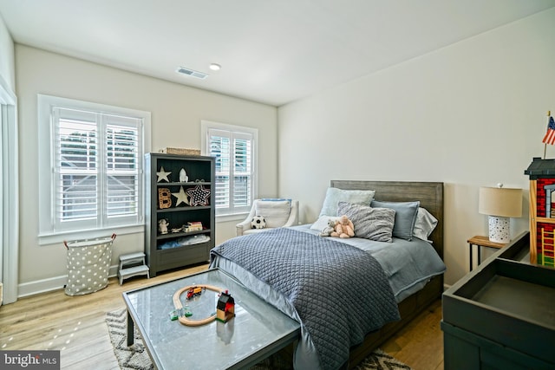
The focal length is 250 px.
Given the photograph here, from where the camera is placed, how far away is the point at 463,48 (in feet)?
8.43

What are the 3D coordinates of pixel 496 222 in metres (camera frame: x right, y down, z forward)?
(1.96, 0.33, 2.27)

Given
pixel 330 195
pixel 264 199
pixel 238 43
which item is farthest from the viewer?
pixel 264 199

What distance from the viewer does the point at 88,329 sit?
2127 millimetres

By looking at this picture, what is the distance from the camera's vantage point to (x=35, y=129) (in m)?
2.75

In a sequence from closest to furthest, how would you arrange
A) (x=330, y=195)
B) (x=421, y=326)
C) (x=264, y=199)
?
(x=421, y=326) → (x=330, y=195) → (x=264, y=199)

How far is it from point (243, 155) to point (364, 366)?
11.4ft

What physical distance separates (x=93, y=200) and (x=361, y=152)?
3500 millimetres

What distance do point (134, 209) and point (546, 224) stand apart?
3842 millimetres

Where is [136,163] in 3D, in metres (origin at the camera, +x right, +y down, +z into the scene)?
(-1.89, -0.29, 3.41)

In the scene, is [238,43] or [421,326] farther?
[238,43]

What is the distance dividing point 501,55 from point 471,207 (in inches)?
56.9

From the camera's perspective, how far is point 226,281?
6.97 ft

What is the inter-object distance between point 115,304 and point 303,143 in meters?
3.36

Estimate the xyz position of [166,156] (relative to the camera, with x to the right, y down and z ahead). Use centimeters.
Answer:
(-146, -38, 334)

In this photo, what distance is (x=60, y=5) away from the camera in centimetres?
208

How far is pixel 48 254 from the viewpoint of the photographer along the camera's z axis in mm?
2844

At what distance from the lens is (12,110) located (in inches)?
99.8

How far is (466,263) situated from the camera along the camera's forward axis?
8.54ft

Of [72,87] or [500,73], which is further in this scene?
[72,87]

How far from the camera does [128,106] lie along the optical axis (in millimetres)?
3316

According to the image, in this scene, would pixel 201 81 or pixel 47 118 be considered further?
pixel 201 81

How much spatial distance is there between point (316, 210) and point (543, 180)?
10.5 feet
